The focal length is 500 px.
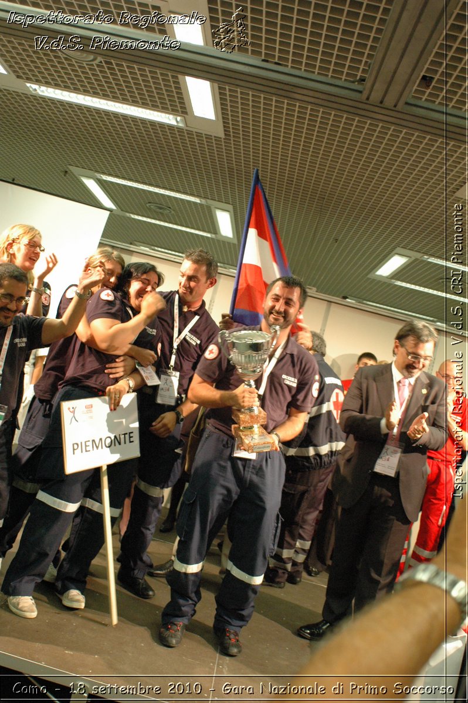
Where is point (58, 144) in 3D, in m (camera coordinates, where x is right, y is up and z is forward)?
(-1.64, 1.94, 4.64)

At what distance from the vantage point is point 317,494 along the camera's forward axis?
397 cm

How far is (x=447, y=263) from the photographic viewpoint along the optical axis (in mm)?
1195

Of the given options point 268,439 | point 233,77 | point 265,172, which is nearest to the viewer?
point 268,439

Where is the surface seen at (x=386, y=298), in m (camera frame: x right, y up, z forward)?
(2.16, 0.75, 6.99)

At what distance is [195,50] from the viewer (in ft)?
9.87

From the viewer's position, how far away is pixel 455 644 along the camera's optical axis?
4.48 feet

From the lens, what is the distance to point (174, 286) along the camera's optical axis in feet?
19.3

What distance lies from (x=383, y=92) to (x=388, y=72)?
198mm

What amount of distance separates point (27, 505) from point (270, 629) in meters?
1.48

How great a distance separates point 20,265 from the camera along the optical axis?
110 inches

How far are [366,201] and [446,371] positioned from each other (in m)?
3.33

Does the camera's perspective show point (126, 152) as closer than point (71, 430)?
No

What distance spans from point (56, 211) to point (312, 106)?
8.96ft

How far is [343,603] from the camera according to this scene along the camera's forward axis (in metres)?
2.79

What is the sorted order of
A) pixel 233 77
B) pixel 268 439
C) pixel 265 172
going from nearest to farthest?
pixel 268 439 < pixel 233 77 < pixel 265 172

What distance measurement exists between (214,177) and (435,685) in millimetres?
4320

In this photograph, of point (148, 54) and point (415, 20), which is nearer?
point (415, 20)

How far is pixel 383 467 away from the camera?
2641mm

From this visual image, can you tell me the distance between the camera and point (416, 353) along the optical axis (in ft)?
8.44

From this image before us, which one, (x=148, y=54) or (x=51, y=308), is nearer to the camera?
(x=148, y=54)

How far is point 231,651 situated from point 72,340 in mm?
1769

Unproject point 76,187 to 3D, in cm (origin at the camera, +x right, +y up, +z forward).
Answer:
(-176, 183, 555)
